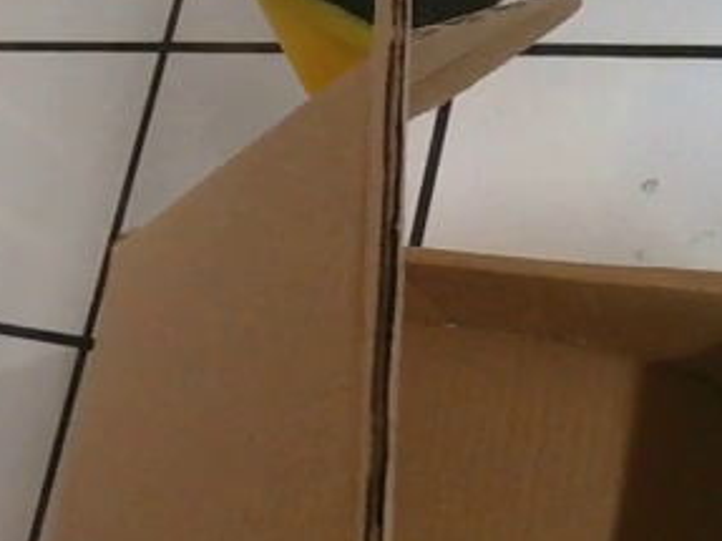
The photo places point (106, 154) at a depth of 32 centimetres.
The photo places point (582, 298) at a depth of 23 centimetres.
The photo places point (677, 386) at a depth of 23 centimetres.
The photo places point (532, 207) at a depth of 26 centimetres.
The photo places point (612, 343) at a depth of 24 centimetres.
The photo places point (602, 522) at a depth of 23 centimetres.
